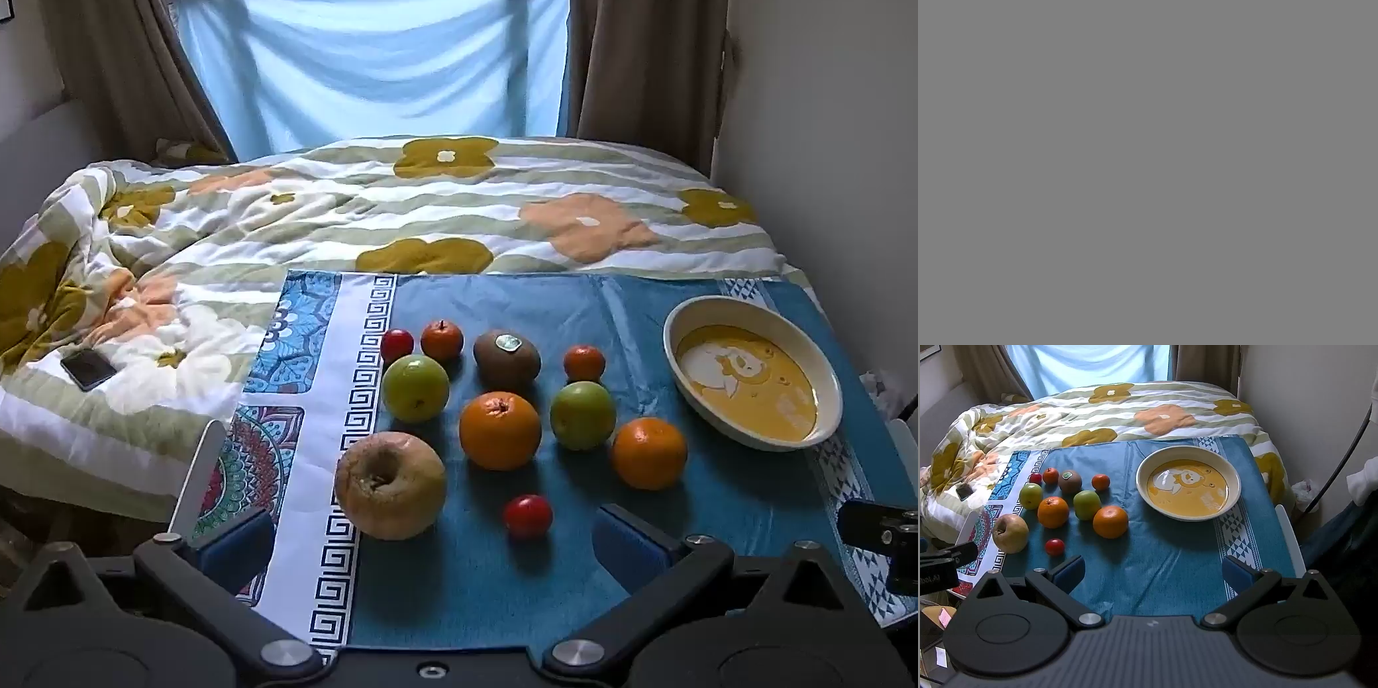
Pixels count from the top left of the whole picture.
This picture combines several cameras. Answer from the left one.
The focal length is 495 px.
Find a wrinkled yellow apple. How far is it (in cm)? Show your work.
Pixel: (390, 485)
Edges: (333, 482), (444, 489)
Span in pixels = √((444 − 333)² + (489 − 482)²) = 111 px
Physical span ≈ 7.2 cm
Depth = focal length × physical span ÷ span in pixels = 495 × 7.2 ÷ 111 = 32.1 cm
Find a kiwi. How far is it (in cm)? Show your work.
Pixel: (506, 359)
Edges: (473, 358), (540, 367)
Span in pixels = √((540 − 473)² + (367 − 358)²) = 68 px
Physical span ≈ 5.9 cm
Depth = focal length × physical span ÷ span in pixels = 495 × 5.9 ÷ 68 = 42.9 cm
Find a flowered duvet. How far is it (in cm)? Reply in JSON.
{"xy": [322, 218], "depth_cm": 105.6}
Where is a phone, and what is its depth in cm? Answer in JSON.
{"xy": [89, 369], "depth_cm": 76.2}
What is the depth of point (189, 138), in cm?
146.6
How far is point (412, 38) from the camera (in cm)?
132.0
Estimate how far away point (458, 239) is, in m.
0.941
